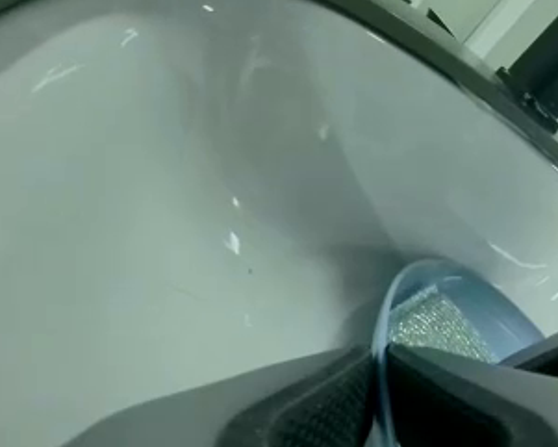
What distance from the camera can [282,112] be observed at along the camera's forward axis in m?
0.122

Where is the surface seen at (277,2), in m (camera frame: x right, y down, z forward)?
(-0.006, -0.088, 0.098)

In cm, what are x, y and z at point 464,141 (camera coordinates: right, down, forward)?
(10.0, -4.7, 12.8)

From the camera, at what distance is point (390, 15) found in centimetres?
9.8

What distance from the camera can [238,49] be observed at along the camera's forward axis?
10.4 cm

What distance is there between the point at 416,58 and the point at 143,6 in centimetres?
11.3

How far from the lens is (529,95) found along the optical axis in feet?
0.407

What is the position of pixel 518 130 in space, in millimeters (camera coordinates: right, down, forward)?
(137, -56, 119)

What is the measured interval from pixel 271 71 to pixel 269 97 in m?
0.011

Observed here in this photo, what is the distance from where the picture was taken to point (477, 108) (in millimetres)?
117

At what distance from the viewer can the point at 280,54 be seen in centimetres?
10.9

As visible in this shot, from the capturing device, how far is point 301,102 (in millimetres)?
121

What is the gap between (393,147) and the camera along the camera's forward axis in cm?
13.4

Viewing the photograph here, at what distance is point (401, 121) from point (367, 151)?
2.3 cm

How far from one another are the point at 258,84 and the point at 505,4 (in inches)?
123.72

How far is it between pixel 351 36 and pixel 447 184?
0.100m

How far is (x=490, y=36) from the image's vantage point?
184.3cm
